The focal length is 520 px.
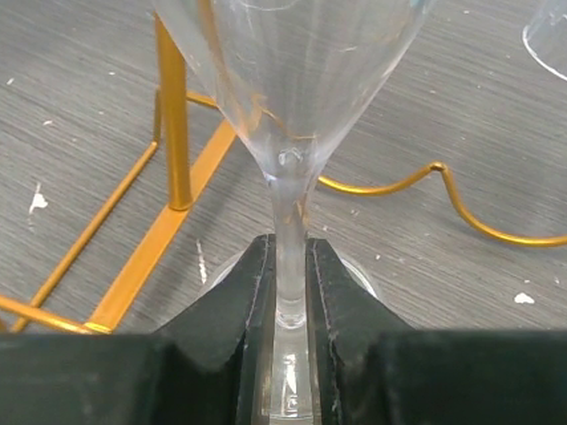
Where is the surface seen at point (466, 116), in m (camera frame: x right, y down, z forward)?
(0.139, -0.073, 0.388)

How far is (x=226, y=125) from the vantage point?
0.29 m

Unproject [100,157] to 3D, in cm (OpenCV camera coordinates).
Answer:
(-11.5, -3.5, 33.0)

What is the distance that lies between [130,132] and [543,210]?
27.5cm

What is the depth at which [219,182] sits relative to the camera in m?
0.33

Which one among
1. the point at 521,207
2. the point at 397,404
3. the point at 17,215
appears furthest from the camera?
the point at 521,207

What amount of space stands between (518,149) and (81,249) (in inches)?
11.68

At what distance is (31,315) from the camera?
207mm

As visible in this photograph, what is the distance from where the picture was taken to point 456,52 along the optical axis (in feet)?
1.46

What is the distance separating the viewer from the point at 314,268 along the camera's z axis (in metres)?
0.12

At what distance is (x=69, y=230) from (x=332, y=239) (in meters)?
0.15

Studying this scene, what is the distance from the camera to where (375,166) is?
344 millimetres

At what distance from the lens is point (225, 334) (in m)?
0.08

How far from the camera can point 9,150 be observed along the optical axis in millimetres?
328

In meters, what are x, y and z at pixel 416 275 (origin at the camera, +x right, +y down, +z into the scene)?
(0.074, 0.035, 0.291)

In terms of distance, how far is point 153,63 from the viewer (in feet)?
1.31

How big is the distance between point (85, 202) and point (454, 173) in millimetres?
234

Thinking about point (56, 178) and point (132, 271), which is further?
point (56, 178)

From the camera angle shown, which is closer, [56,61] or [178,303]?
[178,303]

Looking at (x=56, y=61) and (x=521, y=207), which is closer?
(x=521, y=207)

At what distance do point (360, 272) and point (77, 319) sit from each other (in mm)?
147

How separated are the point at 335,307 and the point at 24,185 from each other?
274 millimetres

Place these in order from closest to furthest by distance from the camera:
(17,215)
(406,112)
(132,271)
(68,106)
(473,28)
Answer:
(132,271), (17,215), (68,106), (406,112), (473,28)
